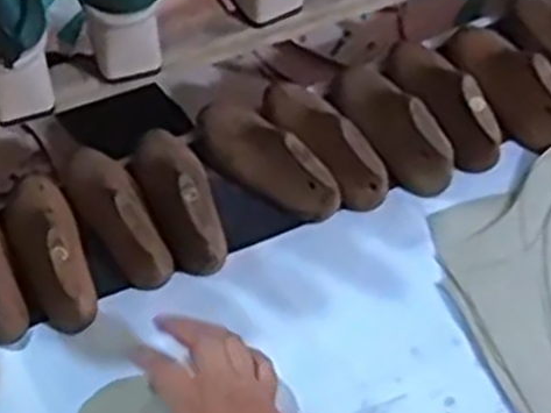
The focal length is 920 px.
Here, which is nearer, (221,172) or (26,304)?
(26,304)

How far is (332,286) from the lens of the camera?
0.72 m

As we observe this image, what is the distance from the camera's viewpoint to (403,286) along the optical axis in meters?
0.72

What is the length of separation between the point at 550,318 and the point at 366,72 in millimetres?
259

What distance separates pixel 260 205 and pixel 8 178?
30.1 centimetres

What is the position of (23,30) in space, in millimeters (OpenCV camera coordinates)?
(-161, -111, 591)

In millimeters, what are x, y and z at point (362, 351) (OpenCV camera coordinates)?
(65, 110, 688)

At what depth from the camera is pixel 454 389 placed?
0.68 m

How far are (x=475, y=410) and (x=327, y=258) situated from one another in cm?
16.2

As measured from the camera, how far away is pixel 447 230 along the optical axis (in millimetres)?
750

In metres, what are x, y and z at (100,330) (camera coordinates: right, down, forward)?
(-0.131, 0.093, 0.673)

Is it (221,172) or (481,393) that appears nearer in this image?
(481,393)

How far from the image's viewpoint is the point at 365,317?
707mm

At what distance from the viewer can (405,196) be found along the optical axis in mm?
766

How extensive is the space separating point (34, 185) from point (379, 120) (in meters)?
0.28

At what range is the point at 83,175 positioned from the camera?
72.2cm

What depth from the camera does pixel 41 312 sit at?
0.68 metres

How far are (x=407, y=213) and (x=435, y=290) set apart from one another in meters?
0.07

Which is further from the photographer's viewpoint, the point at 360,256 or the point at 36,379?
the point at 360,256

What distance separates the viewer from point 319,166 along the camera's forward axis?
0.72 m

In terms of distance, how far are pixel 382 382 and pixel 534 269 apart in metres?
0.15
